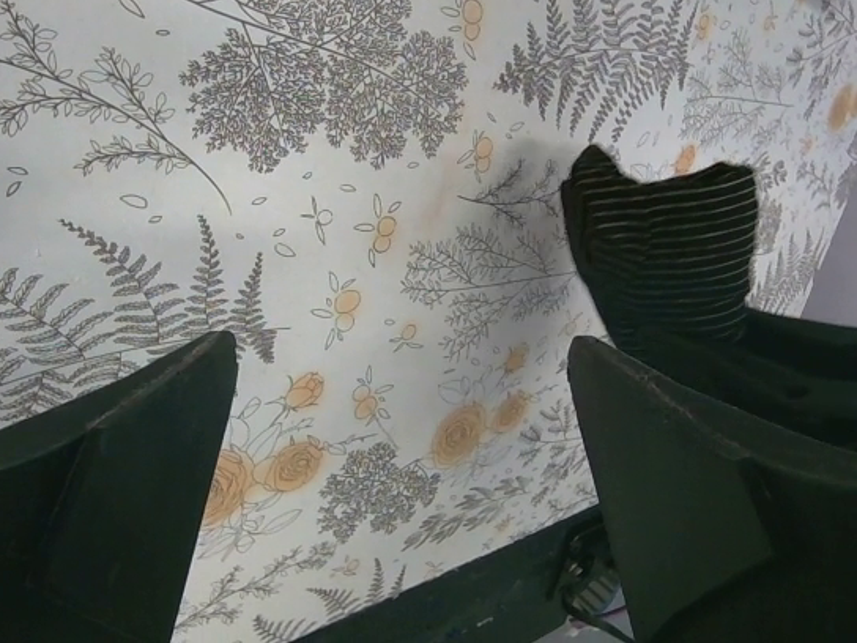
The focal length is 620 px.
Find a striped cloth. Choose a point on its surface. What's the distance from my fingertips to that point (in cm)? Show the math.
Where the fingertips would meet: at (401, 348), depth ≈ 14.9 cm
Striped cloth: at (662, 251), depth ≈ 25.3 cm
Forward = object depth - fingertip depth = 25.3 - 14.9 = 10.4 cm
Right of the fingertips ≈ 10.6 cm
Down from the fingertips ≈ -2.7 cm
Distance = √(forward² + right² + down²) = √(10.4² + 10.6² + (-2.7)²) = 15.1 cm
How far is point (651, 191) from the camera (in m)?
0.250
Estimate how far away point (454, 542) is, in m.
0.391
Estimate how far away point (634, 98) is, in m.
0.341
